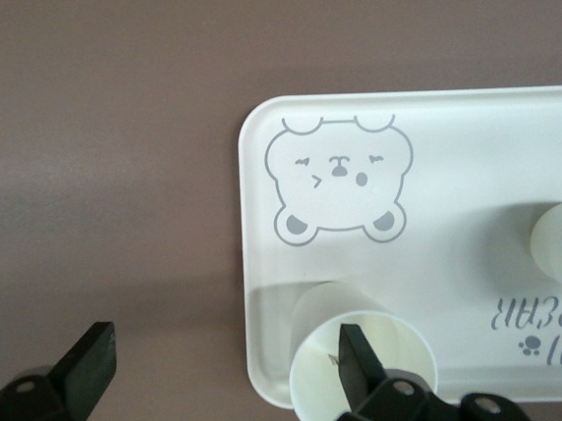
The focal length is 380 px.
the cup at pixel (545, 244) depth along approach from the gripper tips (mm) ... 93
required fingertip move to reach the tray at pixel (447, 177) (mm) ... 149 right / 70 up / 109 forward
sideways and up-down TCP shift to the cup at pixel (545, 244) (mm) ... 209 right / 24 up
